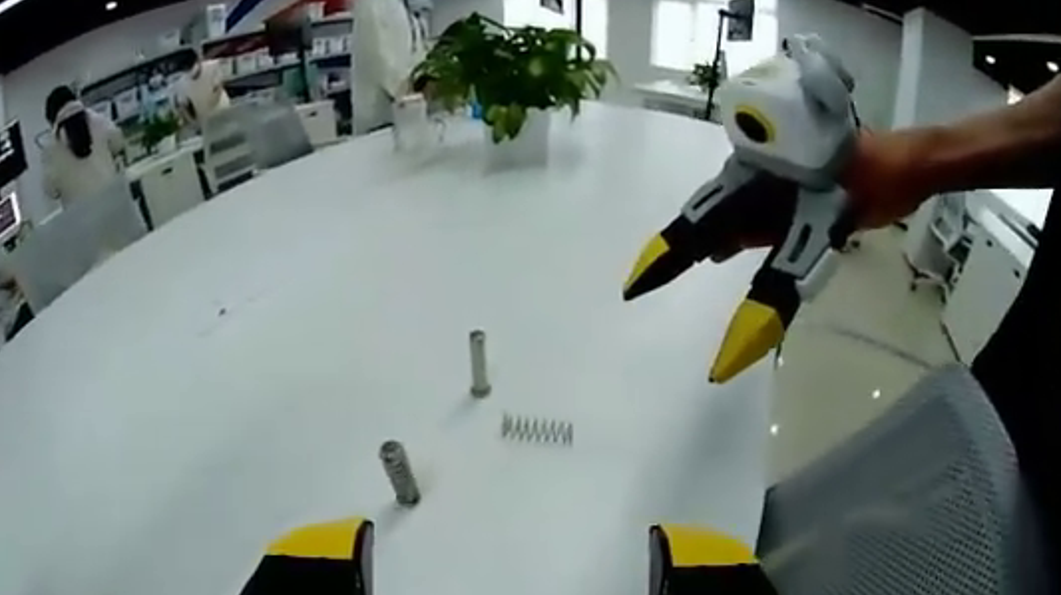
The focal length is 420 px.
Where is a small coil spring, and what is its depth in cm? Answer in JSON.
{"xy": [518, 426], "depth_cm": 30.8}
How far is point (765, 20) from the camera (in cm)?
330.6
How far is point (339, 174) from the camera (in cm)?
85.4
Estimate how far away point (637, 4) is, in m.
4.039
